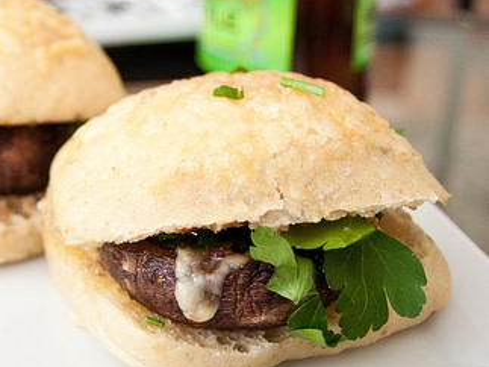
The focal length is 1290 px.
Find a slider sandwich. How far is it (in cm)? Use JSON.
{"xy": [241, 226], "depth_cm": 33.5}
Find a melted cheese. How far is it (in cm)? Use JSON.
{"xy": [202, 281], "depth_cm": 32.3}
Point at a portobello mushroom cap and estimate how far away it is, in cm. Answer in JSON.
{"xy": [220, 296], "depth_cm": 32.3}
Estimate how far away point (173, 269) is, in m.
0.325
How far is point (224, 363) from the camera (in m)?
0.317
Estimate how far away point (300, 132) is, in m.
0.324
